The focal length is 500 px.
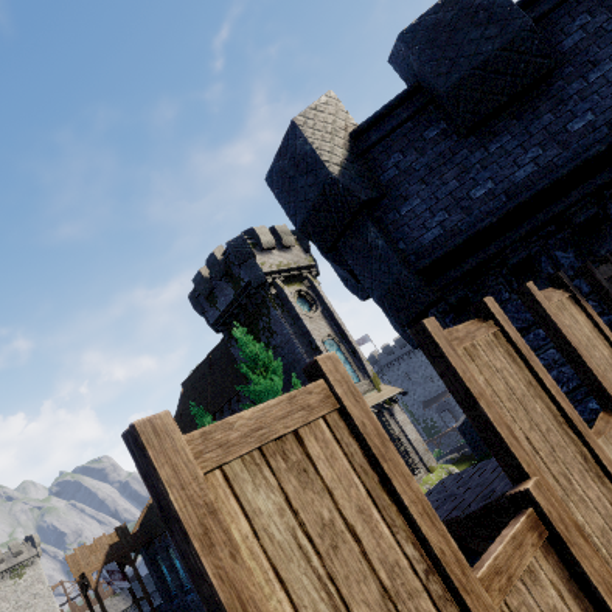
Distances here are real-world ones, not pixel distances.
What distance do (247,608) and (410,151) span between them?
778 centimetres

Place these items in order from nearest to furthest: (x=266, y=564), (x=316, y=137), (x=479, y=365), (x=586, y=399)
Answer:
(x=266, y=564) < (x=479, y=365) < (x=586, y=399) < (x=316, y=137)

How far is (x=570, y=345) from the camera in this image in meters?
4.51

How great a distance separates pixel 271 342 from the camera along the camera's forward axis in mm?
34473

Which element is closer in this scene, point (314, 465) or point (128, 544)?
point (314, 465)

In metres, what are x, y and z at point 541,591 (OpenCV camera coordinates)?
(1.16, 1.43, 2.48)

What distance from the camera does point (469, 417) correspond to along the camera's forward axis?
3.11 metres

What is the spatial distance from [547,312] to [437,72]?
4716mm

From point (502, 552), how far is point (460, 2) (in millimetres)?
7854

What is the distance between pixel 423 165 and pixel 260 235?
27947mm

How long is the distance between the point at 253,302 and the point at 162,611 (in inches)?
1288

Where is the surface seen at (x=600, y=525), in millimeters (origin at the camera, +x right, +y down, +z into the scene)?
(1792, 1372, 3163)

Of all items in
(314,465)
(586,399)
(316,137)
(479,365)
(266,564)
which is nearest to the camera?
(266,564)

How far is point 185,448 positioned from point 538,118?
7.88 metres

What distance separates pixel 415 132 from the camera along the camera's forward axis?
8.33 metres

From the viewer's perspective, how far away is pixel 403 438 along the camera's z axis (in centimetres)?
3372

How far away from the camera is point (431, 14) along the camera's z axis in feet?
26.3

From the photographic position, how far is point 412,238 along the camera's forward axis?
808 centimetres

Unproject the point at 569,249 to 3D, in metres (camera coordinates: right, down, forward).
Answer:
(3.81, -0.77, 7.96)

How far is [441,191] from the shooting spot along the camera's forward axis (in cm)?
808

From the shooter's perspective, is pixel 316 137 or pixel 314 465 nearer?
pixel 314 465

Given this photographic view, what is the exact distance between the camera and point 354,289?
1375 cm

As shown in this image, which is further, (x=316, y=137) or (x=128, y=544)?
(x=128, y=544)
